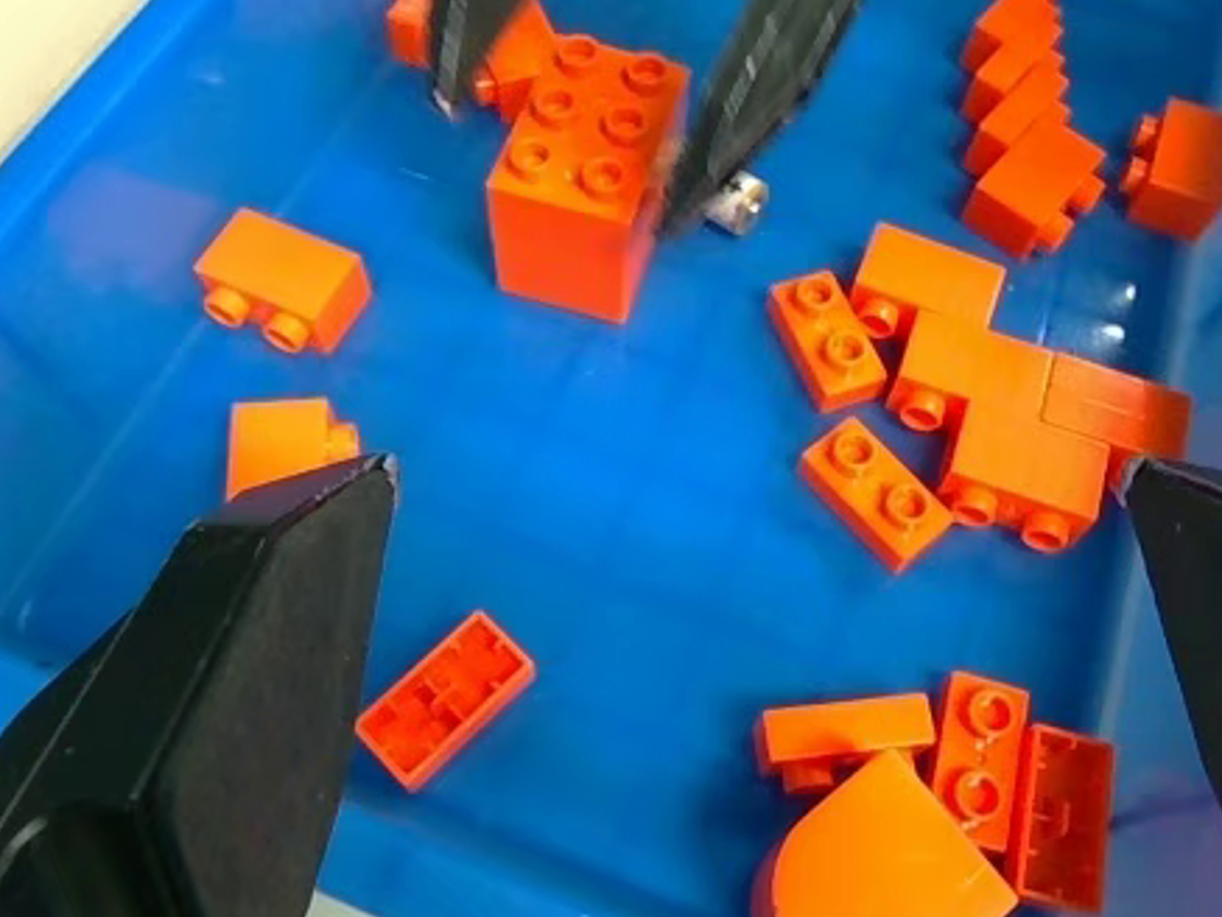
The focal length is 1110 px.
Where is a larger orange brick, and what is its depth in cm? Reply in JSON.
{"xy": [577, 177], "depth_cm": 20.8}
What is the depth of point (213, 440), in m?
0.214
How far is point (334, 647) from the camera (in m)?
0.085
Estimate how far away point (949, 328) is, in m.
0.222
